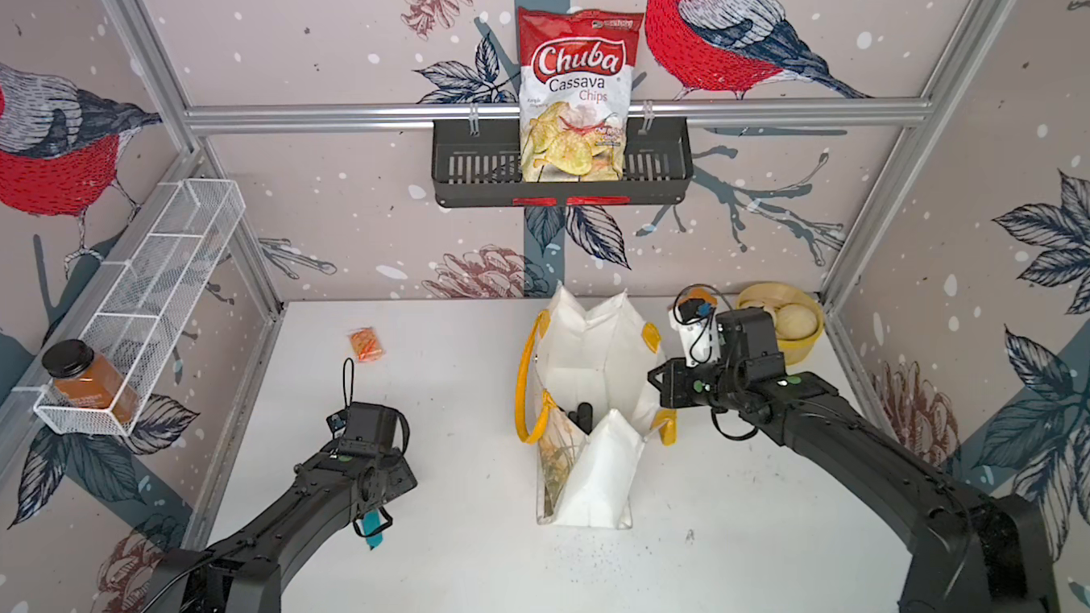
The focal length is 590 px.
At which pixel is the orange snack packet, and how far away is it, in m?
(367, 345), 1.134 m
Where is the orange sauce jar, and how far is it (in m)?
(78, 374), 0.609 m
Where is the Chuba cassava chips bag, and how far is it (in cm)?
(574, 72), 86.6 cm
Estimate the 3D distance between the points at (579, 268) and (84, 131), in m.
0.847
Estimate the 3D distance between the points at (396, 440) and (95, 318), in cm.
39.6
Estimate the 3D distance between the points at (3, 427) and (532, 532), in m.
0.662
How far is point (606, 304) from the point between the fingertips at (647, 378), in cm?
13.0
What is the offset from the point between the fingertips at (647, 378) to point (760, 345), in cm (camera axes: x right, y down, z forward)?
8.7, -4.8, -20.6
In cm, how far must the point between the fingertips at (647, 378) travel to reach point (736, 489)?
25.6
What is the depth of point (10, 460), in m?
0.600
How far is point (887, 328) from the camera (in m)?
1.103
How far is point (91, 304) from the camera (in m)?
0.730
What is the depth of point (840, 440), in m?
0.560
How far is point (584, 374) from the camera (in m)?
1.096
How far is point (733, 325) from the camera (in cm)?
69.2
